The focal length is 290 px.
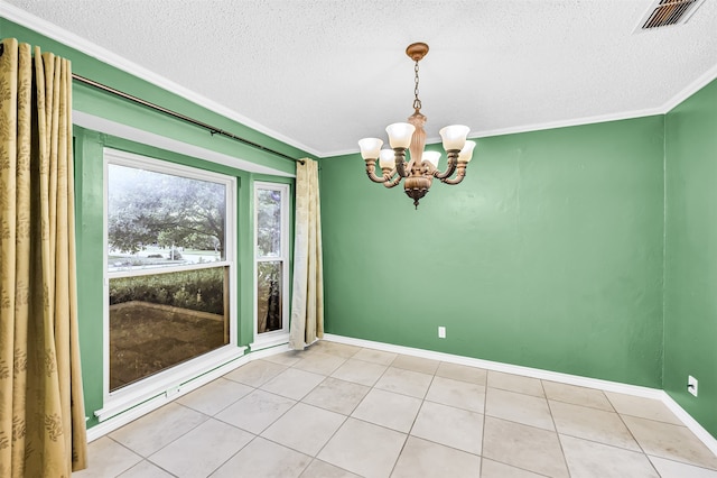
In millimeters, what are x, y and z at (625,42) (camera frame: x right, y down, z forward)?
(1496, -1101, 1637)

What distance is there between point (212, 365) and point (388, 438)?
1.85m

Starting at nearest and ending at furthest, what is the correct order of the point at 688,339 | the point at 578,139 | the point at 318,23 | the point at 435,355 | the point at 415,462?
the point at 318,23, the point at 415,462, the point at 688,339, the point at 578,139, the point at 435,355

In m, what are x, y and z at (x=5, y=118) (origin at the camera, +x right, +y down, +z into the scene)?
(-1.62, -0.55, 1.34)

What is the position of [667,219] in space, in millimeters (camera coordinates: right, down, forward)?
(2625, -167, 2486)

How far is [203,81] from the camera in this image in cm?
209

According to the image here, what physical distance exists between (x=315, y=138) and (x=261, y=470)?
9.70 ft

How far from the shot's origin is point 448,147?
5.35ft

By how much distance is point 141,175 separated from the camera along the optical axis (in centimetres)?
243

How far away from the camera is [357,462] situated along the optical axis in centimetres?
181

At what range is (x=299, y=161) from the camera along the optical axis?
3.44 m

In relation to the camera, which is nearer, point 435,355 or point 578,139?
point 578,139

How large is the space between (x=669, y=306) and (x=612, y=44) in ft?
7.22

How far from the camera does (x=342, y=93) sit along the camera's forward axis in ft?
7.42

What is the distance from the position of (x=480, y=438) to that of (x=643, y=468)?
3.00ft

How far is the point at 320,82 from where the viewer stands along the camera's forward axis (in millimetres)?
2098

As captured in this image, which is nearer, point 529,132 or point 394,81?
point 394,81

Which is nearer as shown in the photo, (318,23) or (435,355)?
(318,23)

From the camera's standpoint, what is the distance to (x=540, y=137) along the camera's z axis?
9.38ft

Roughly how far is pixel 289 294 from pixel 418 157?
257 centimetres

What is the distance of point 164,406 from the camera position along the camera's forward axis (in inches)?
94.3

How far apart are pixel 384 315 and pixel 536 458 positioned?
1956 millimetres

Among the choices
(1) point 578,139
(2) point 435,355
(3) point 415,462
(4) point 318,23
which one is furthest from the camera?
(2) point 435,355
